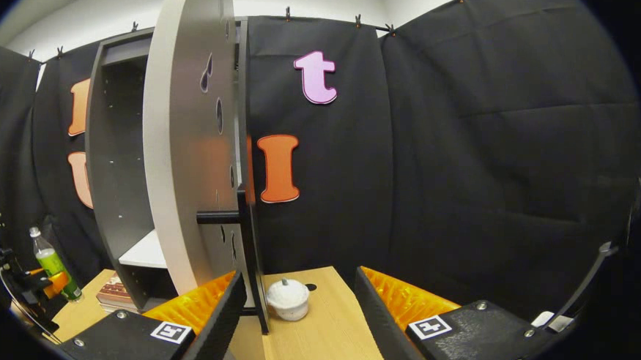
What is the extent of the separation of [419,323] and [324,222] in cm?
70.2

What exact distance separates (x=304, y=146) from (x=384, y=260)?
2.091ft

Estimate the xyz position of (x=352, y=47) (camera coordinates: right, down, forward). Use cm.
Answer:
(13.1, -53.9, 72.4)

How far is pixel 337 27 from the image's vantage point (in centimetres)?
69.1

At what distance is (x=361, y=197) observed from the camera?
0.817 m

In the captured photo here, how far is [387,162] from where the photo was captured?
2.775 feet

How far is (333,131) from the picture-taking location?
734 mm

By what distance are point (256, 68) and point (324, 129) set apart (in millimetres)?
303

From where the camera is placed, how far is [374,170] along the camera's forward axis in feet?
2.709

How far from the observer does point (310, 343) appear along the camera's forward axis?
0.324 metres

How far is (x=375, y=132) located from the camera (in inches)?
31.71

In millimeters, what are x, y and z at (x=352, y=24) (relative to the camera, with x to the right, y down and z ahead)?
(145, -673, 715)

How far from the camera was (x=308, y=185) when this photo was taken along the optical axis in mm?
721

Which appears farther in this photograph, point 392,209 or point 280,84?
point 392,209

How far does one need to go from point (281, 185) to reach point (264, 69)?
398mm

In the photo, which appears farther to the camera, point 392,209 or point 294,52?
point 392,209
